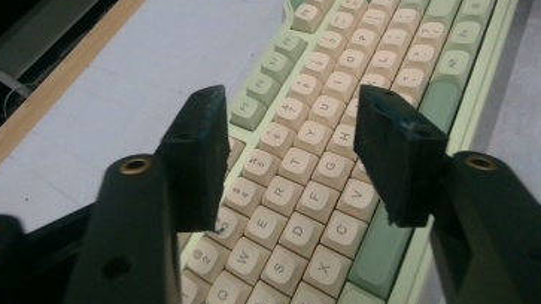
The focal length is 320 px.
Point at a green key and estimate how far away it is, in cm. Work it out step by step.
Pixel: (379, 255)
Opposite edges: (362, 244), (399, 259)
Size in the image = sqrt((399 - 362)**2 + (259 - 244)**2) = 40 px
Physical size ~ 1.7 cm
Distance from the camera = focal length * physical size / size in the image = 320 * 1.7 / 40 = 13.6 cm
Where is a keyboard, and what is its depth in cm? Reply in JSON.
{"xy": [397, 18], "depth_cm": 20.9}
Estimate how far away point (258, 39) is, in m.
0.292
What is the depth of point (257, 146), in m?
0.188
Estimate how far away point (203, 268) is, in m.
0.159
